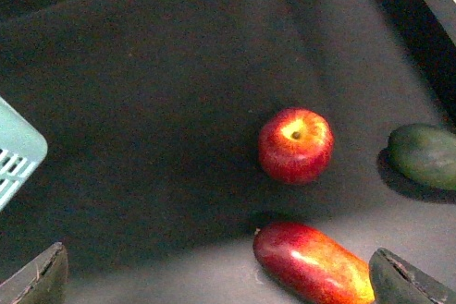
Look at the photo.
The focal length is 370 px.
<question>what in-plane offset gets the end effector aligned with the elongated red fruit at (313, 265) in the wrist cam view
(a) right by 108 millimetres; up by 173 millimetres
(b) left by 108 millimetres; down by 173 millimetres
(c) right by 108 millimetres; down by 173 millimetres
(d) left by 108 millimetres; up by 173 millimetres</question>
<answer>c</answer>
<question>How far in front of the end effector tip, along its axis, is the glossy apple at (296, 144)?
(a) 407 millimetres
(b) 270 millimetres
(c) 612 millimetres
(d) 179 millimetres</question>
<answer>b</answer>
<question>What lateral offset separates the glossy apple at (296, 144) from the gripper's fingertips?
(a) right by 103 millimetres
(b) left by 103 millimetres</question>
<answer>a</answer>
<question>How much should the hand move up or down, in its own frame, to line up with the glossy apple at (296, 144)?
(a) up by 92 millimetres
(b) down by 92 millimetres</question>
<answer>b</answer>
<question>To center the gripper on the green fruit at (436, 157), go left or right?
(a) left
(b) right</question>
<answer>b</answer>
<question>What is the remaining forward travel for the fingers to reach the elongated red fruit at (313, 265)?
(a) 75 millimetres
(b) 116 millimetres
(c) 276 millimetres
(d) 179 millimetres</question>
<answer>d</answer>
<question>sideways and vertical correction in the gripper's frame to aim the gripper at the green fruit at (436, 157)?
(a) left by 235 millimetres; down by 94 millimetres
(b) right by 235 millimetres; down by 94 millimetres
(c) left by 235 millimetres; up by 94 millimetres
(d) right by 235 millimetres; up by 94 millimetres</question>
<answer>b</answer>
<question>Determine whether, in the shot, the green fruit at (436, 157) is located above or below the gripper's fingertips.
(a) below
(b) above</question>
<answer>b</answer>
